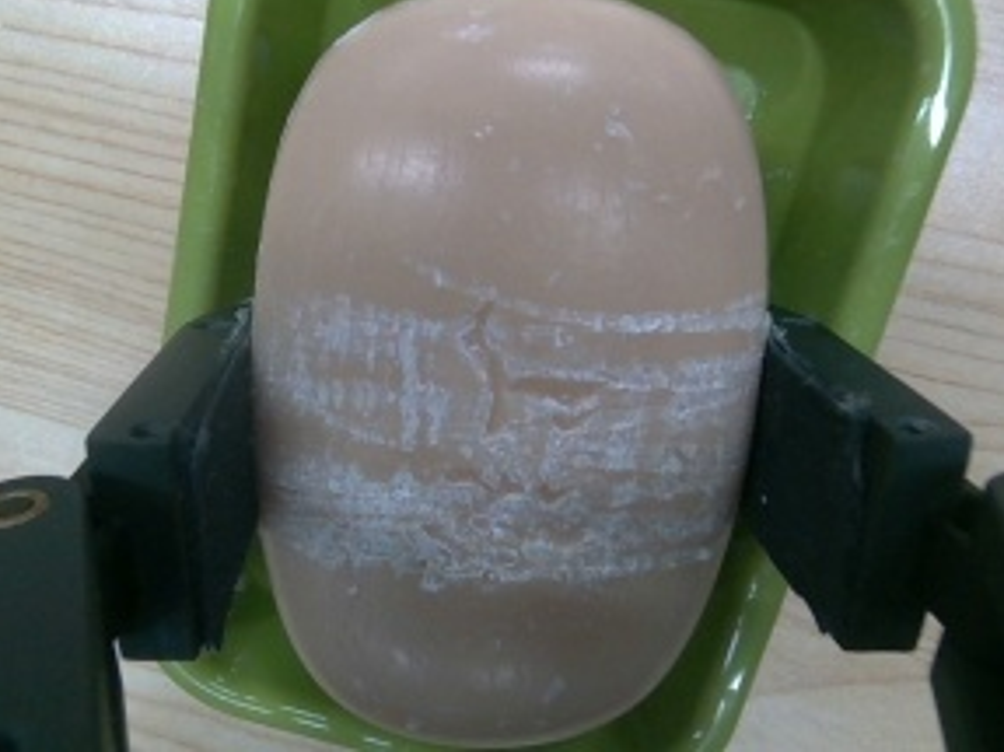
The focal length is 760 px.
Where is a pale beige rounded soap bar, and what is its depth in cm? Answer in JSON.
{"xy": [508, 281], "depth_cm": 7.2}
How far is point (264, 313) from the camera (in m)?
0.081
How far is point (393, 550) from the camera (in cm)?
8.0
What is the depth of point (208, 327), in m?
0.089
